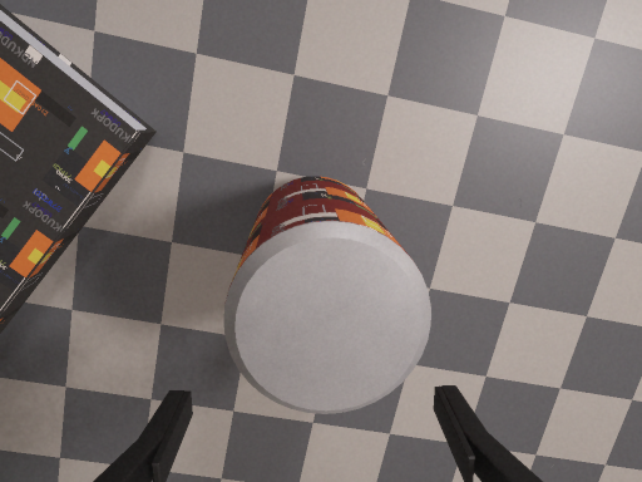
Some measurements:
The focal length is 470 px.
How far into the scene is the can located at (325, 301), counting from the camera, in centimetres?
14.2 cm
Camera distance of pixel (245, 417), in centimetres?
29.0 cm
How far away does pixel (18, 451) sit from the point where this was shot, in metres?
0.287 m
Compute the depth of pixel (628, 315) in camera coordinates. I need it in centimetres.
28.6 cm
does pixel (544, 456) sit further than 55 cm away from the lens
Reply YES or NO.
NO
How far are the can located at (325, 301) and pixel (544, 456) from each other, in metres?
0.254 m
